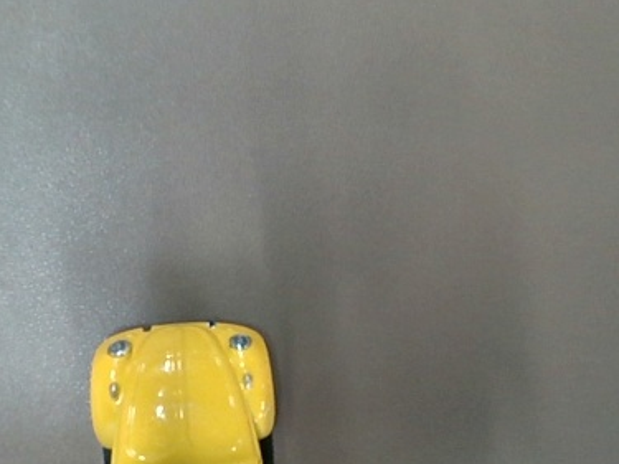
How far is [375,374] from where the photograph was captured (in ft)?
0.613

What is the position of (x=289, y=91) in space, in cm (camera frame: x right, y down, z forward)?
(-0.6, -4.0, 18.7)

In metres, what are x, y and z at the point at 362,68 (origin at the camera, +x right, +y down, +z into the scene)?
(0.014, -0.046, 0.192)

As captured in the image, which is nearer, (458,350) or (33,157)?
(33,157)

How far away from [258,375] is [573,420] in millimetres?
103

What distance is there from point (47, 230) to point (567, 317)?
154 mm

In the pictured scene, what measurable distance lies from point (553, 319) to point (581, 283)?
14 millimetres

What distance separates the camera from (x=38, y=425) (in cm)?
16.7

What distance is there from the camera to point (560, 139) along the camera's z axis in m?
0.202

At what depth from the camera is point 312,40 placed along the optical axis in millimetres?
189

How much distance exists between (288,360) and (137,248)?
0.053 meters

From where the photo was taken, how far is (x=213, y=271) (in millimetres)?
179

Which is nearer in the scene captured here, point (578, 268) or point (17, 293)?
point (17, 293)

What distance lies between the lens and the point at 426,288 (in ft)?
0.628

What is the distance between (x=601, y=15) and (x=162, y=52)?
13.0 centimetres

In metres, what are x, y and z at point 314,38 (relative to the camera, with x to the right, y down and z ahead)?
(0.001, -0.055, 0.189)

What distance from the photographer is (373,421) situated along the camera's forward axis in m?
0.186

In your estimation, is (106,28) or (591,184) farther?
(591,184)

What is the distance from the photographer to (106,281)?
6.78 inches

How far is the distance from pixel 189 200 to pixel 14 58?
62 mm

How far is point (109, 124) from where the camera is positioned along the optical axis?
0.574 feet
